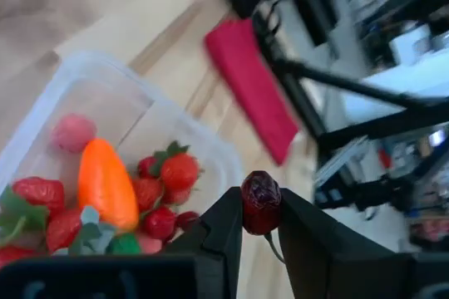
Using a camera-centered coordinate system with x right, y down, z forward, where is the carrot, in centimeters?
(-8.9, 2.7, 18.5)
